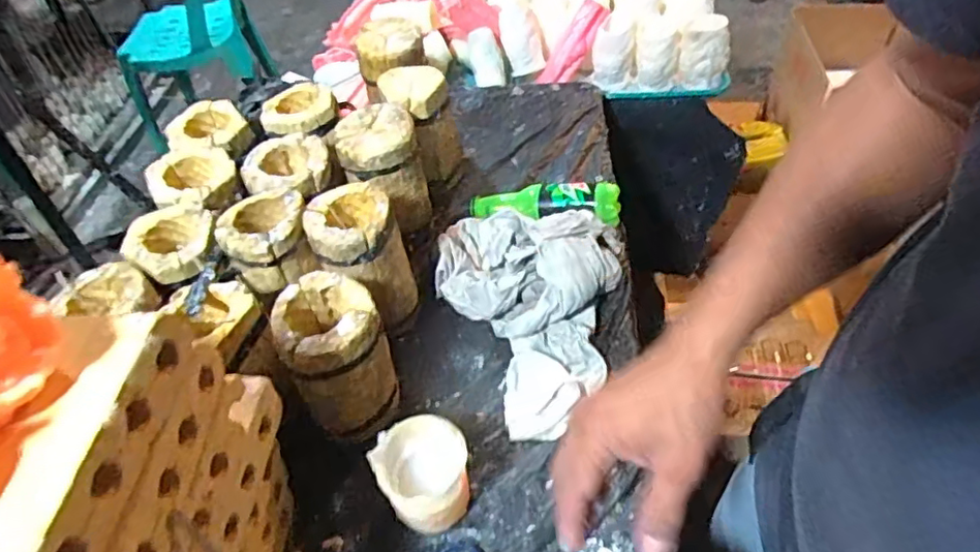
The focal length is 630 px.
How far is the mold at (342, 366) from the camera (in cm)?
59.6
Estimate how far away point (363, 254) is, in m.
0.625
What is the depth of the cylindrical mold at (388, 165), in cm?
75.2
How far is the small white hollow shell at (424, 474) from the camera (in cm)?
55.0
